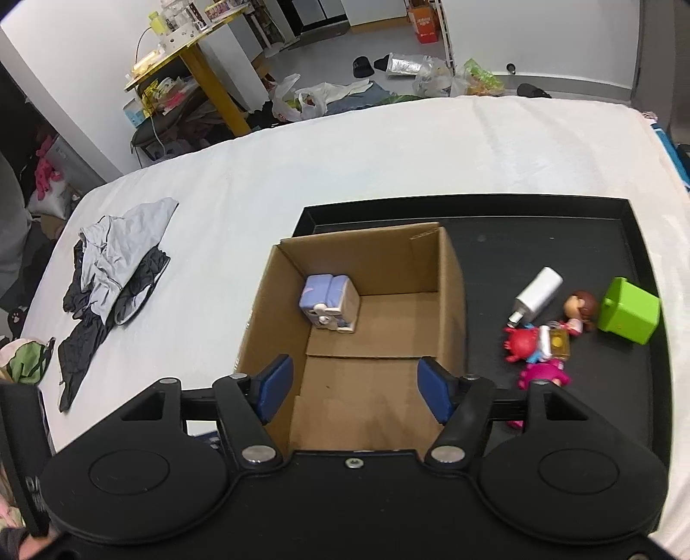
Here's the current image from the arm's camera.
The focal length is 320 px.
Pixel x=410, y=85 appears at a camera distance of 1.28 m.
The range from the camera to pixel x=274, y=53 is 2.24 m.
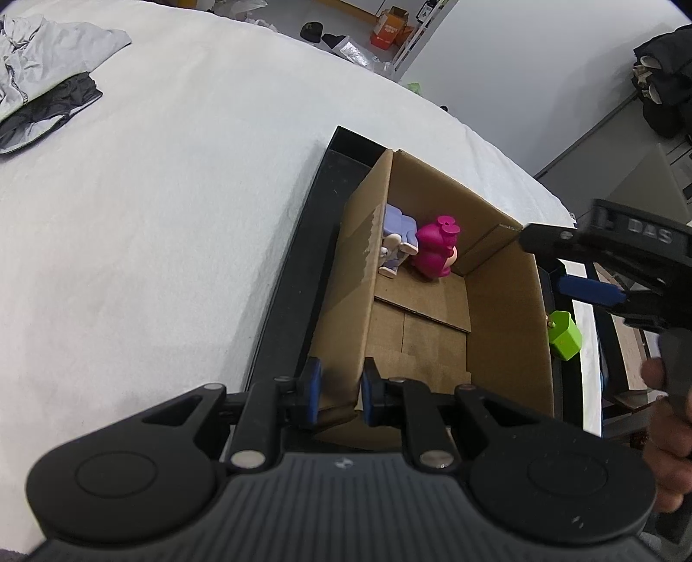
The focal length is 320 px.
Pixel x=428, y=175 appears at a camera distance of 0.24 m.
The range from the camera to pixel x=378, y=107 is 0.43 m.
